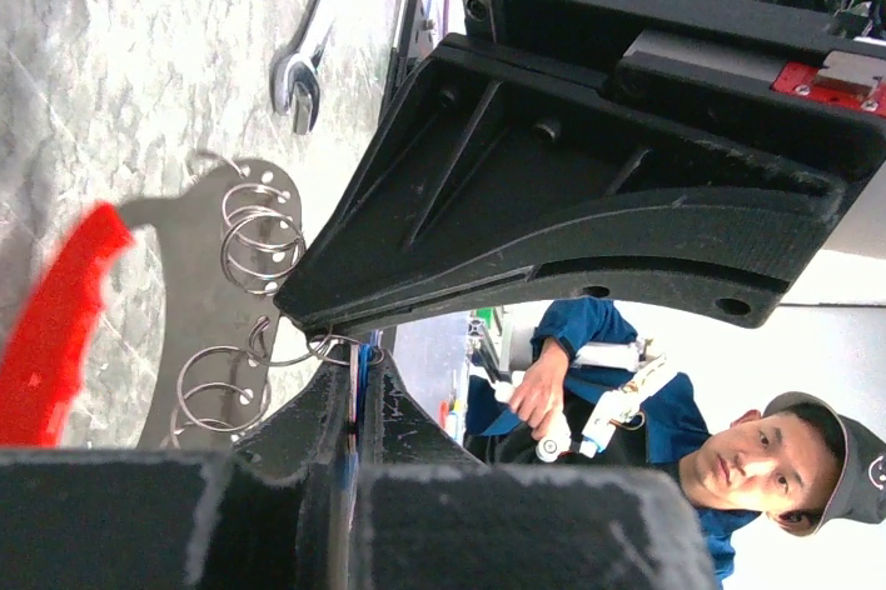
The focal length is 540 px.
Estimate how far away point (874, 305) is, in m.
2.16
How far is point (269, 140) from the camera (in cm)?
30.3
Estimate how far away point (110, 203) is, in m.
0.20
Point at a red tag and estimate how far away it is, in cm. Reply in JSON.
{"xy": [46, 334], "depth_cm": 17.4}
